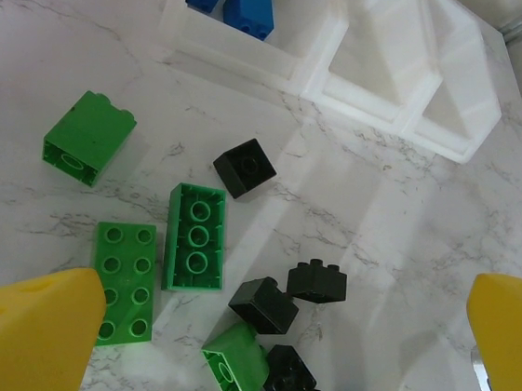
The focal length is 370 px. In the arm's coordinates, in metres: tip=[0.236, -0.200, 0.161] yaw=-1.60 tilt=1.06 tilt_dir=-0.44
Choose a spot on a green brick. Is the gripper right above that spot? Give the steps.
Green brick: at (85, 140)
Going straight down, the gripper lands at: (144, 310)
Error right in the picture: about -0.048 m
Error up in the picture: about 0.084 m
Picture right, in the arm's axes = (cos(yaw), sin(yaw)) = (cos(-1.60), sin(-1.60)) = (-0.029, -1.000)
Picture up, in the arm's axes = (-sin(yaw), cos(yaw)) = (1.000, -0.029)
Move = error right * picture right + error up * picture up = -0.048 * (-0.029, -1.000) + 0.084 * (1.000, -0.029) = (0.085, 0.046) m
New position = tip + move = (0.236, -0.200) + (0.085, 0.046) = (0.321, -0.154) m
Length of the move = sqrt(0.085^2 + 0.046^2) = 0.097 m
Lined up (within 0.02 m)? 0.097 >= 0.02, so no
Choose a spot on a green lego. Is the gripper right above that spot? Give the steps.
Green lego: at (193, 259)
Going straight down, the gripper lands at: (144, 310)
Error right in the picture: about 0.025 m
Error up in the picture: about 0.031 m
Picture right, in the arm's axes = (cos(yaw), sin(yaw)) = (cos(-1.60), sin(-1.60)) = (-0.029, -1.000)
Picture up, in the arm's axes = (-sin(yaw), cos(yaw)) = (1.000, -0.029)
Move = error right * picture right + error up * picture up = 0.025 * (-0.029, -1.000) + 0.031 * (1.000, -0.029) = (0.030, -0.026) m
New position = tip + move = (0.236, -0.200) + (0.030, -0.026) = (0.266, -0.226) m
Length of the move = sqrt(0.030^2 + (-0.026)^2) = 0.040 m
Lined up (within 0.02 m)? 0.040 >= 0.02, so no
